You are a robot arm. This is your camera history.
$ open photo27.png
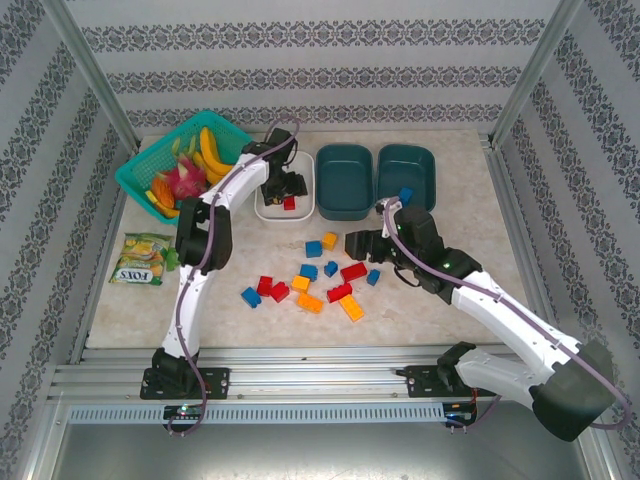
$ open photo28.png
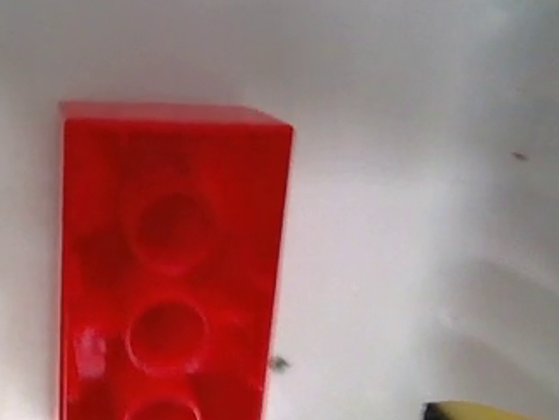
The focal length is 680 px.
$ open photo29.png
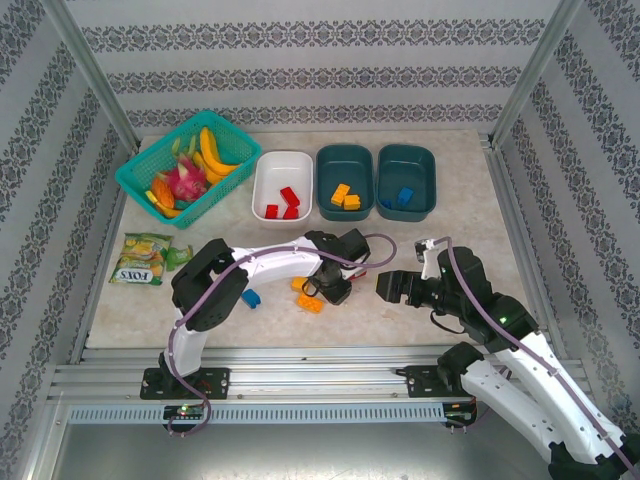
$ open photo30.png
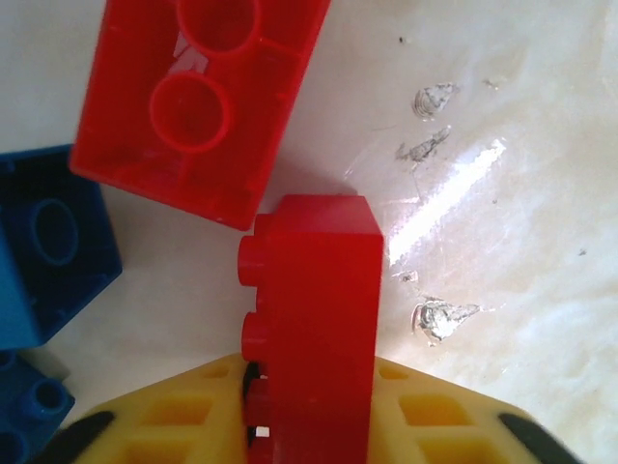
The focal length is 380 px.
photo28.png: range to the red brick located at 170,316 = 9.7 cm
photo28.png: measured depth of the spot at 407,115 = 12.6 cm
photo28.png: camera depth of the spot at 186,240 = 9.4 cm
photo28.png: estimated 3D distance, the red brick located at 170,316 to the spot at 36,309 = 3.0 cm
